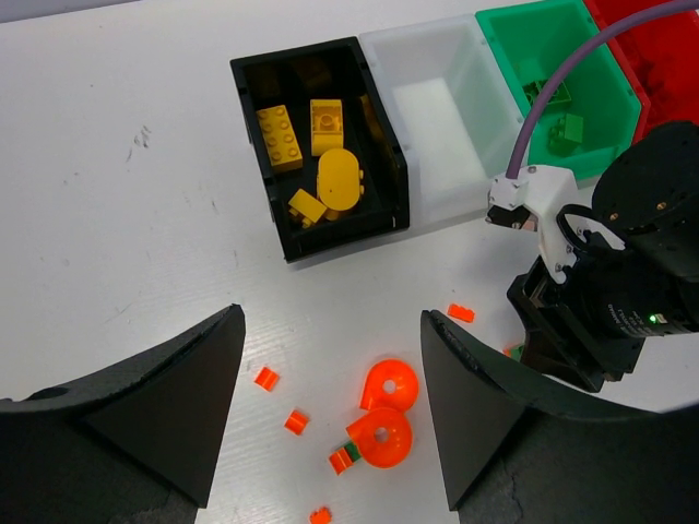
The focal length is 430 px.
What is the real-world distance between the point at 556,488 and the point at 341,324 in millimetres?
346

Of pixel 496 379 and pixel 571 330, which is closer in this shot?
pixel 496 379

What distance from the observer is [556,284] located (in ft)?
0.926

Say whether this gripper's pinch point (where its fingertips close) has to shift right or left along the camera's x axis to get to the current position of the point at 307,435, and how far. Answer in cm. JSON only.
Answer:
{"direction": "left", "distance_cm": 3.0}

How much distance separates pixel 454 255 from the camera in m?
0.430

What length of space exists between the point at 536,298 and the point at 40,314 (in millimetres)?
412

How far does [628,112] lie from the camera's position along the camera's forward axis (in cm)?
40.8

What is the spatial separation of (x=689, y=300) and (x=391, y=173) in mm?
232

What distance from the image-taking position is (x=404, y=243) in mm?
428

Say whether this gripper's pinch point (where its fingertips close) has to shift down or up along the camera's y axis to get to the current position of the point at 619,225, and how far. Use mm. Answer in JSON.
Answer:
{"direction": "up", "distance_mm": 37}

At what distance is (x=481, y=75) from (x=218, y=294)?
0.328 meters

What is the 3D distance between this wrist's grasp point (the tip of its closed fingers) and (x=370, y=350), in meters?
0.257

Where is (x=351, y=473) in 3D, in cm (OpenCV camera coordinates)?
(0.3, 18.0, 36.7)

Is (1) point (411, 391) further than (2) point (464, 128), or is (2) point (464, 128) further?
(2) point (464, 128)

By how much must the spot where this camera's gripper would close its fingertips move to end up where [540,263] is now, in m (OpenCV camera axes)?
(0.138, -0.018, 0.144)

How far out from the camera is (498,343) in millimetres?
410

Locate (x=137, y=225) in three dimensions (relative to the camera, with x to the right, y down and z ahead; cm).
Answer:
(-20.2, -3.8, 40.8)

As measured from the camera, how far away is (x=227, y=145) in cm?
43.8

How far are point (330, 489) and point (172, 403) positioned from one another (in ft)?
1.043

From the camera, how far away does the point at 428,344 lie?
0.136m

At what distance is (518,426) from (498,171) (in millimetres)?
405

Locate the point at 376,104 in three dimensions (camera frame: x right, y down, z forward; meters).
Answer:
(0.025, -0.142, 0.377)

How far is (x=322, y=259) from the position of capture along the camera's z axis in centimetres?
41.6

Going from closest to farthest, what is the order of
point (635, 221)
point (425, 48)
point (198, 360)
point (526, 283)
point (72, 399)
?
point (72, 399), point (198, 360), point (635, 221), point (526, 283), point (425, 48)

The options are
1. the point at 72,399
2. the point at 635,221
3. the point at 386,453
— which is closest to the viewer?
the point at 72,399

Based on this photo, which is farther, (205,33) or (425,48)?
(205,33)

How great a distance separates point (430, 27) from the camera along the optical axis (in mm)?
407
